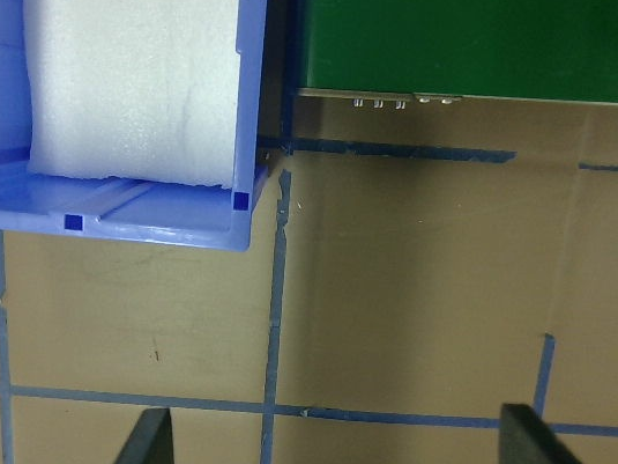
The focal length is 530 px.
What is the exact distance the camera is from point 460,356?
0.475m

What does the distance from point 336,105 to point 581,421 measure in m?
0.358

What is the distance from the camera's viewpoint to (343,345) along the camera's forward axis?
471 millimetres

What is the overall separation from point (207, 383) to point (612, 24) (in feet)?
1.358

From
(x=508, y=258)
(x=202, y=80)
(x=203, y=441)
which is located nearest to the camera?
(x=202, y=80)

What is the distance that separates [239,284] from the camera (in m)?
0.457

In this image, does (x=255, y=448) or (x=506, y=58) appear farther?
(x=255, y=448)

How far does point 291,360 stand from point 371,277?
10.3 cm

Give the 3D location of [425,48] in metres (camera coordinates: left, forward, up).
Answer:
(-0.075, 0.346, 0.119)

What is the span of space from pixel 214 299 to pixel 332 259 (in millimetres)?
107

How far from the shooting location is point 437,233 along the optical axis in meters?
0.449

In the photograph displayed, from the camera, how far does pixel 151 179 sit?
401mm

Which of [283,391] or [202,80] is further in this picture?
[283,391]

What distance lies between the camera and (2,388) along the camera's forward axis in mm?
477

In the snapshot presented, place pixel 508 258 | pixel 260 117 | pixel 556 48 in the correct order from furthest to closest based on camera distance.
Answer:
pixel 508 258
pixel 260 117
pixel 556 48

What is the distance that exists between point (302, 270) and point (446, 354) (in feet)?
0.486

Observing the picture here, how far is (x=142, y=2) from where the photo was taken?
1.222 ft

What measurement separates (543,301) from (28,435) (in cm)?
47.9

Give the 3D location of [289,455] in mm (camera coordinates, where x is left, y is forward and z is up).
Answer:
(18, 496, -206)

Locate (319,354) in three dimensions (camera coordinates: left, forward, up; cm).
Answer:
(-0.9, 47.3, -10.8)

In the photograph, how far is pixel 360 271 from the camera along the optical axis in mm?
455

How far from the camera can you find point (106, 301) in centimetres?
45.9

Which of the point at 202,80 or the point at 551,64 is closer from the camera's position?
the point at 551,64
